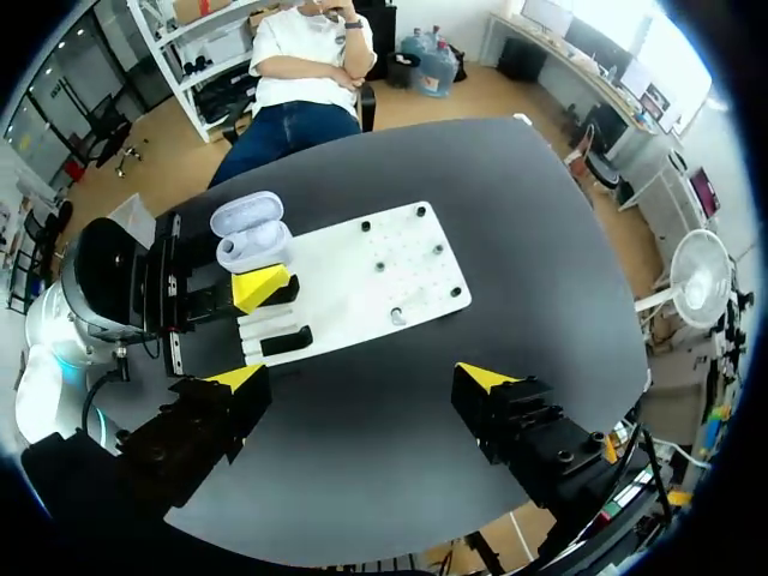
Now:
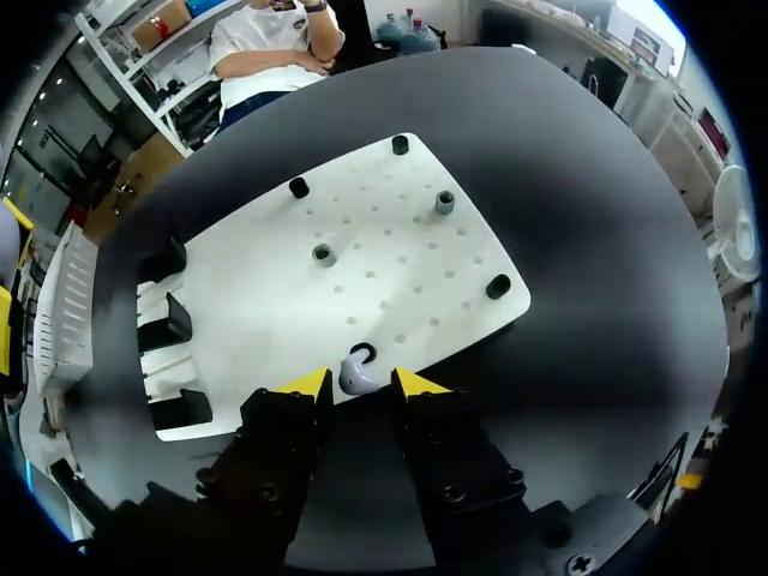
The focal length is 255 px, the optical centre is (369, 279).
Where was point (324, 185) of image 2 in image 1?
[379, 227]
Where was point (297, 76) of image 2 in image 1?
[330, 90]
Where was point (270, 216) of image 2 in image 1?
[347, 239]
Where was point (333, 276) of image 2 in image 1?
[382, 277]
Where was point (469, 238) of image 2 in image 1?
[446, 268]
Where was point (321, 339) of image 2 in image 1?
[375, 305]
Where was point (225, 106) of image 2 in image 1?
[261, 102]
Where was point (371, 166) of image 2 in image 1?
[404, 221]
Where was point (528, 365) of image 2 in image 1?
[467, 329]
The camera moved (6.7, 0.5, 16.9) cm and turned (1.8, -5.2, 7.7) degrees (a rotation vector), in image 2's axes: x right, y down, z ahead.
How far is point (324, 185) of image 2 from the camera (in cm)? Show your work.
In image 1: (379, 227)
Lens distortion: small
Without the rotation = (379, 227) rotated by (-1.8, 5.2, -7.7) degrees = (396, 233)
Disparity in x = 396 - 324 = 72 px
Pixels from centre = 396 - 369 = 27 px
Depth = (focal length × move right - pixels from centre × move ahead) / disparity = (255 × 6.7 - 27 × 16.9) / 72 = (1708.5 - 456.3) / 72 = 1252.2 / 72 = 17.4 cm
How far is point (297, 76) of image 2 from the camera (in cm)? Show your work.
In image 1: (330, 90)
Lens distortion: too large to triangulate
Depth by eye ≈ 59.6 cm
